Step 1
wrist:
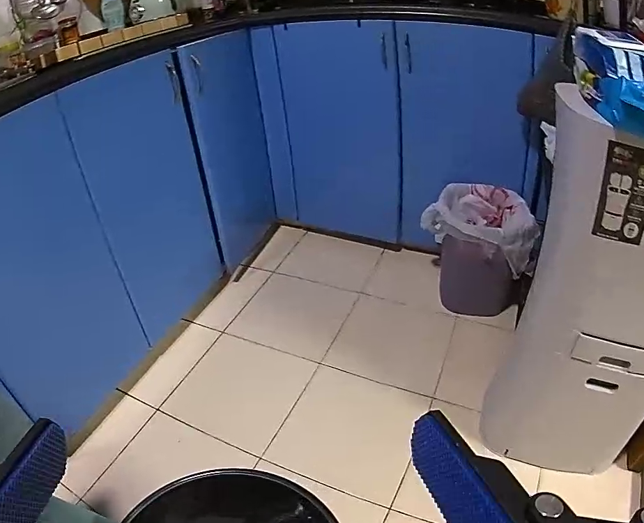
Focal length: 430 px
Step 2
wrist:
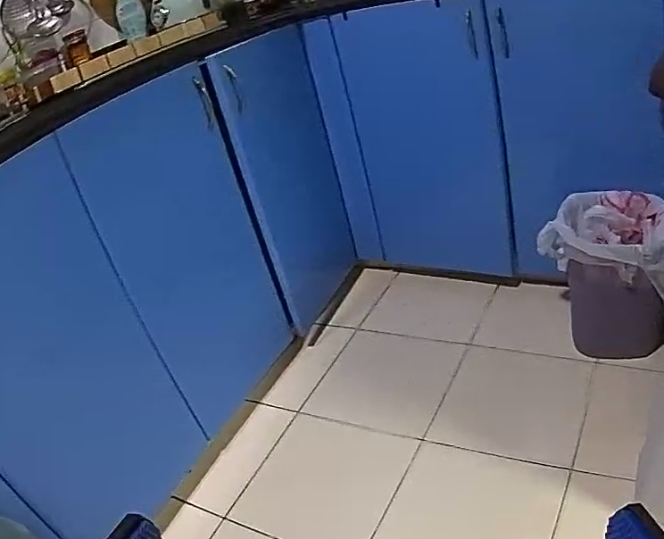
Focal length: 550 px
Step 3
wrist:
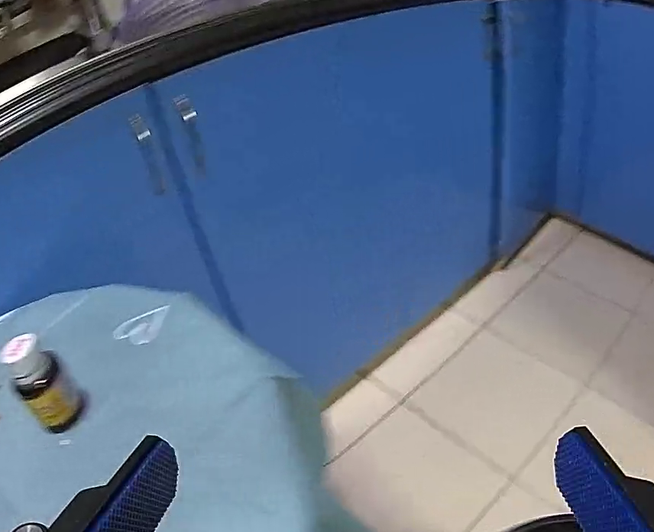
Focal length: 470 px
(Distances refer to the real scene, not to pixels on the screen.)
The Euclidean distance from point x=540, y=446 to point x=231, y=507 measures 31 inches.
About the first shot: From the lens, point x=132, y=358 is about 39 inches away.
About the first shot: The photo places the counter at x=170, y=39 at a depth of 35 inches.
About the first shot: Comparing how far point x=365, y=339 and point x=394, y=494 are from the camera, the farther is point x=365, y=339.
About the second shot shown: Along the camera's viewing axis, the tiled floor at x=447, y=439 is 40 inches out.
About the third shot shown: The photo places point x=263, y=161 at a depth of 26 inches.
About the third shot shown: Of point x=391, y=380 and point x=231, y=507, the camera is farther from point x=391, y=380.
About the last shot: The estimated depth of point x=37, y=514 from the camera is 9 inches.
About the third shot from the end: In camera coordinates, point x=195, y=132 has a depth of 41 inches.
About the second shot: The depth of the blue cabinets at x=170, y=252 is 39 inches.
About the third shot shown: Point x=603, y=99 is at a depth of 42 inches.
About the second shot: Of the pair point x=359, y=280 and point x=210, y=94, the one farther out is point x=359, y=280.
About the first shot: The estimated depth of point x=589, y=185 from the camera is 19 inches.
